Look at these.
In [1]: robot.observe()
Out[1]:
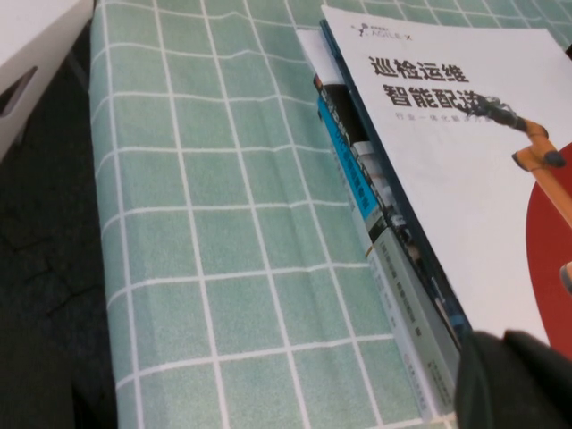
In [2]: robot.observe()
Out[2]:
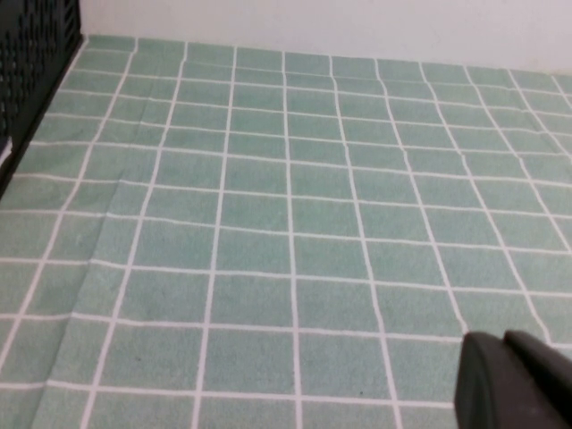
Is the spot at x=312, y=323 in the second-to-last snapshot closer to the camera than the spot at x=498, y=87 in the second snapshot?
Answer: yep
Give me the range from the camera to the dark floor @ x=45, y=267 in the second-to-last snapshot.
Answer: around 853 millimetres
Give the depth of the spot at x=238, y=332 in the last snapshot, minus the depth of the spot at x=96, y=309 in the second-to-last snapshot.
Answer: -551 millimetres
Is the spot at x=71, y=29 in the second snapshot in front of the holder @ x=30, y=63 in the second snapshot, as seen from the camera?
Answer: nope
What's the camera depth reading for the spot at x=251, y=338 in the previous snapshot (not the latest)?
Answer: around 244 millimetres
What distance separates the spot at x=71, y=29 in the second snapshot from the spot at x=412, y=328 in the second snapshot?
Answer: around 384 millimetres
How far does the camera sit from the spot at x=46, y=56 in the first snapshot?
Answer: around 338 millimetres
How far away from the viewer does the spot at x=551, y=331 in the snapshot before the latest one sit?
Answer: around 229 millimetres
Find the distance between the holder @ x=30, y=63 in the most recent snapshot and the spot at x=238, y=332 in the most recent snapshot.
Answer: around 249 millimetres
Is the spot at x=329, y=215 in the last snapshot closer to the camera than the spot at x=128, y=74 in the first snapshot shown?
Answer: nope
